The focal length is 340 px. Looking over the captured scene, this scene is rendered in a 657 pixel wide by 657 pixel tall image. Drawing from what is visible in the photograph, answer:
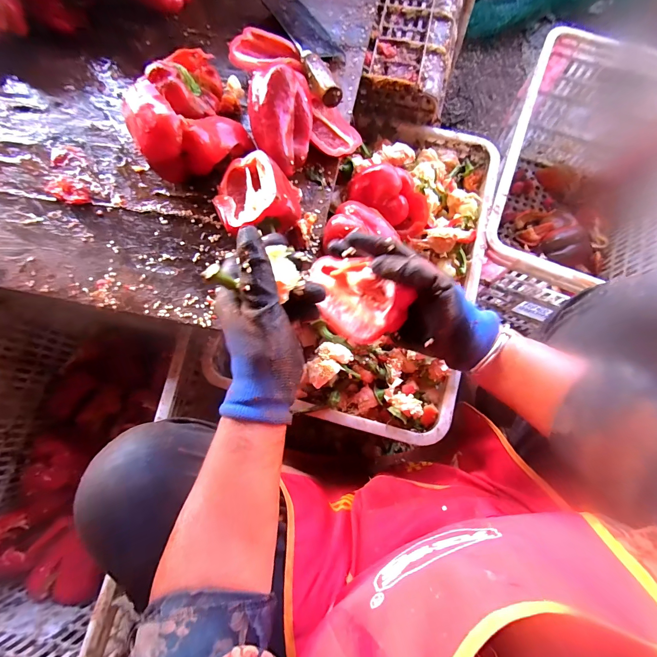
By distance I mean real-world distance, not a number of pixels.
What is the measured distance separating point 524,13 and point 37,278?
1.405m

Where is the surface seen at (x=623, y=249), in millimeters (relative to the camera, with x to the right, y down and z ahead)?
(654, -176, 763)

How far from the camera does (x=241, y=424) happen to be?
278 mm

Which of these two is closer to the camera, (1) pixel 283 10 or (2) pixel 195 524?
(2) pixel 195 524

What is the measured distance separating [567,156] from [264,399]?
1.002 meters

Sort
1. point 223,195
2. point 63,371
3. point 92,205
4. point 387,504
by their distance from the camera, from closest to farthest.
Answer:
1. point 387,504
2. point 223,195
3. point 92,205
4. point 63,371

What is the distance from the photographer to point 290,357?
296 millimetres

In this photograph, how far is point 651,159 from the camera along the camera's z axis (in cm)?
75.2

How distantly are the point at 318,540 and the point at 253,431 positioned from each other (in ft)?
0.527

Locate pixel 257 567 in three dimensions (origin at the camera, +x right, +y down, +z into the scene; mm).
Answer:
(-56, 188, 271)

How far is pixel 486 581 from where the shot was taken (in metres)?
0.184

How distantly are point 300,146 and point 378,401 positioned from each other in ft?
1.184

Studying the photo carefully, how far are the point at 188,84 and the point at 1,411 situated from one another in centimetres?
61.7

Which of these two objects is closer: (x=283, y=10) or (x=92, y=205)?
(x=92, y=205)

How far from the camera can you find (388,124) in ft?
1.979

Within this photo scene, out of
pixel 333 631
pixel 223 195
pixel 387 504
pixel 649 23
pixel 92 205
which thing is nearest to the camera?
pixel 333 631

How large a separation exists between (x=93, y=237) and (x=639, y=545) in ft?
2.068

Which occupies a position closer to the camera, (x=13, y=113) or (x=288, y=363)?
(x=288, y=363)

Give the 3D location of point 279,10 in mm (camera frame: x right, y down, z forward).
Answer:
(-77, -500, 543)

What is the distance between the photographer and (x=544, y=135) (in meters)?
0.842

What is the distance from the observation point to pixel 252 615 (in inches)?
9.91

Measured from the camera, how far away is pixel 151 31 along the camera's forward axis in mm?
558

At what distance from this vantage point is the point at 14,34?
1.759ft
